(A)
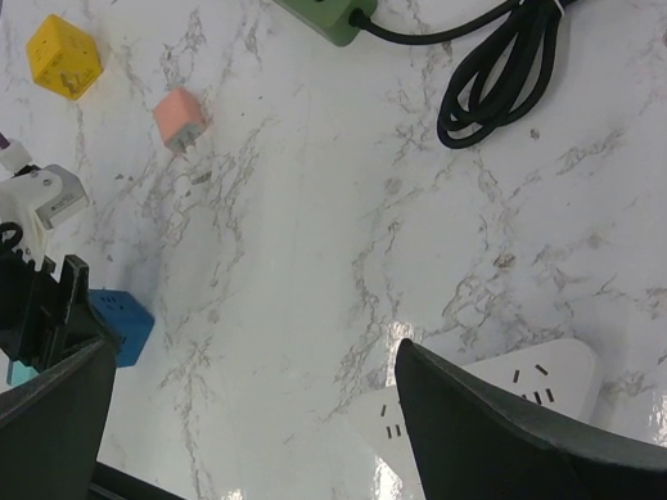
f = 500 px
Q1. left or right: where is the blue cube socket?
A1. Left

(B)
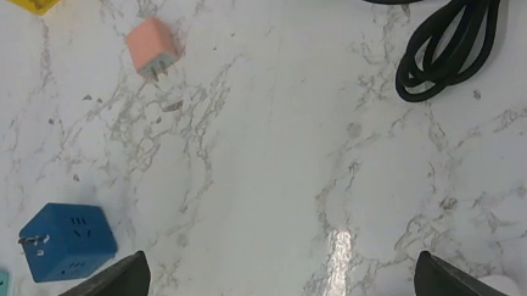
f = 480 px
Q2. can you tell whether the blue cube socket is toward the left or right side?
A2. Left

